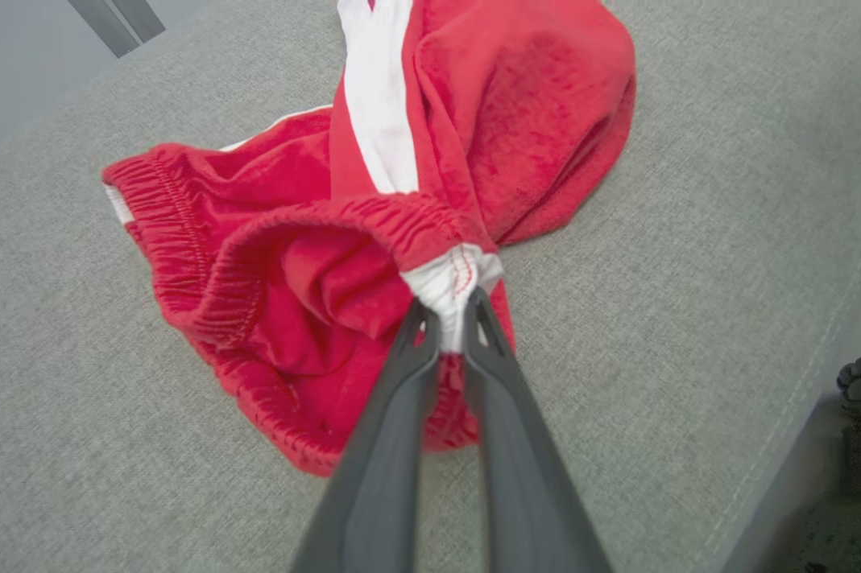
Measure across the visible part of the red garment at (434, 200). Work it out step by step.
Actual size ≈ 19.4 cm
Endpoints: (209, 363), (633, 57)
Size in the image = √((633 − 209)² + (363 − 57)²) = 523 px
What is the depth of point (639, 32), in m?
0.218
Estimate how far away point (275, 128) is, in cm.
17.0
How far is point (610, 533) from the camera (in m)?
0.128
